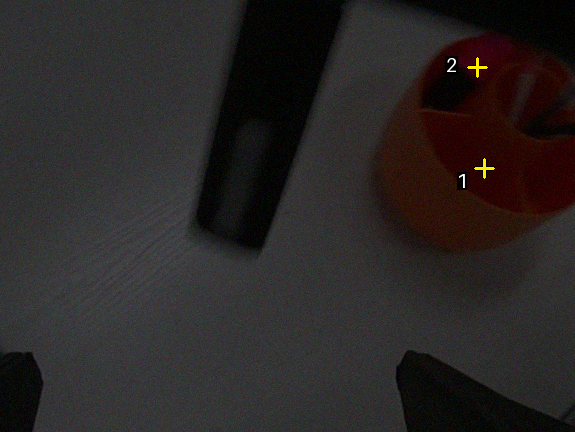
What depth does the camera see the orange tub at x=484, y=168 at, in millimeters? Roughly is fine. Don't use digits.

four hundred thirty-three millimetres

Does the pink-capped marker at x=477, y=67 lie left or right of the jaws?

right

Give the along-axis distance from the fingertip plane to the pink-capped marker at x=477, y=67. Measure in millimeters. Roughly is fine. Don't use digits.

three hundred twenty-six millimetres

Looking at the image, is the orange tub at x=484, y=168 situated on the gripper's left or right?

right

